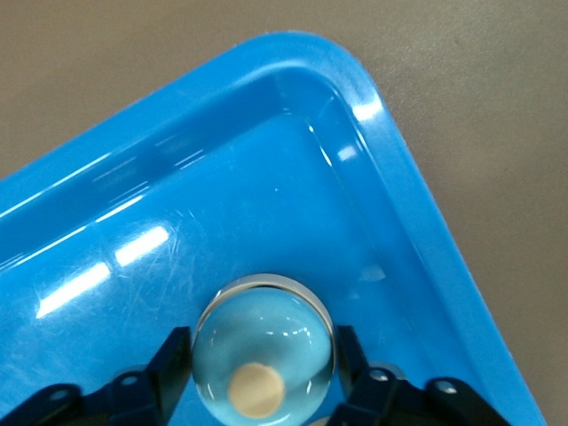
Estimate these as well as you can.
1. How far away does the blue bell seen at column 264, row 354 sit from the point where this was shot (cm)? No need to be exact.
About 12 cm
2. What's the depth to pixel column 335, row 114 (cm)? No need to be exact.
About 13 cm
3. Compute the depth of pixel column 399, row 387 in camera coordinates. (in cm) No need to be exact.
About 11 cm
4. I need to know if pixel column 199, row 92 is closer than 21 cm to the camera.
Yes
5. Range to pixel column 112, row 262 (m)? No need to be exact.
About 0.16 m
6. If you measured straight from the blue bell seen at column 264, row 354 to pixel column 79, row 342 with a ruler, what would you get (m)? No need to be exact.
About 0.10 m
